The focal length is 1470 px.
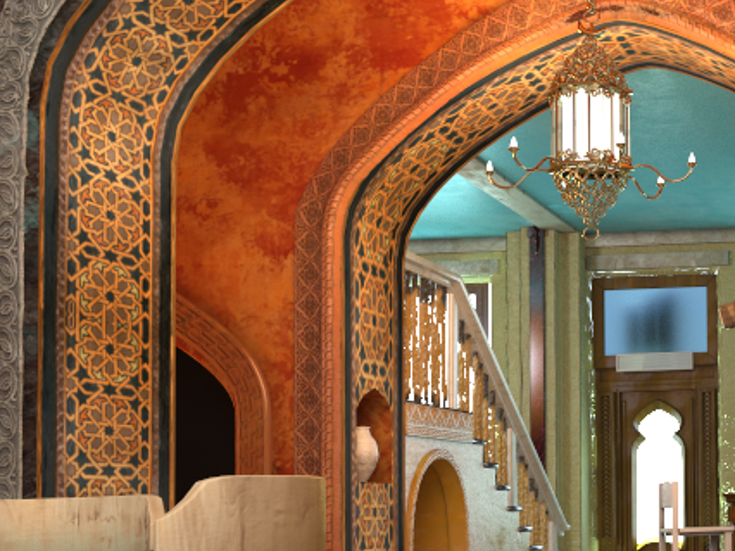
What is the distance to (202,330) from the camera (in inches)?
425

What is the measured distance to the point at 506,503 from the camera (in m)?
13.6

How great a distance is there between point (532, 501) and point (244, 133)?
5.39 metres

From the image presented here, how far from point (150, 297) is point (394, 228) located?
328 centimetres

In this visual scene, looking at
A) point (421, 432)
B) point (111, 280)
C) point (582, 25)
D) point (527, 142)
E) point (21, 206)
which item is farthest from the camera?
point (527, 142)

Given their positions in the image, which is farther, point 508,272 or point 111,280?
point 508,272

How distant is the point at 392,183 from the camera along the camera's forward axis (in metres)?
11.0

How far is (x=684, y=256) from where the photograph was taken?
17522mm

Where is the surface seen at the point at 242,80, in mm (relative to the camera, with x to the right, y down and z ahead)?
(-778, -1276, 10985)

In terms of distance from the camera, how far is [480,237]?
18.5 m

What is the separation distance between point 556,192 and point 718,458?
12.9 ft

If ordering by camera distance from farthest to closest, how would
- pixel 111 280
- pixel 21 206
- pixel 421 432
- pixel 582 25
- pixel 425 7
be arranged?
pixel 421 432 → pixel 425 7 → pixel 582 25 → pixel 111 280 → pixel 21 206

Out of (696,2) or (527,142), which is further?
(527,142)

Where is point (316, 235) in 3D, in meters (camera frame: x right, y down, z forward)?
(-0.32, -0.25, 10.62)

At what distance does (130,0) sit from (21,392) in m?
1.89

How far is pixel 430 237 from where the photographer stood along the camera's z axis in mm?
18559

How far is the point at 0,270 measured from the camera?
750 cm

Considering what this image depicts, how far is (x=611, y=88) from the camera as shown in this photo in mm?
8955

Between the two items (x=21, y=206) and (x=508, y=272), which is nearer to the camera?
(x=21, y=206)

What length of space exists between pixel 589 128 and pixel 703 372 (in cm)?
919

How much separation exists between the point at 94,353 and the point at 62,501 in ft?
10.4

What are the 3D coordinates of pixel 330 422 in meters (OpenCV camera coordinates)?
(-0.23, 0.96, 10.33)

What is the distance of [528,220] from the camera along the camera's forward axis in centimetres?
1711
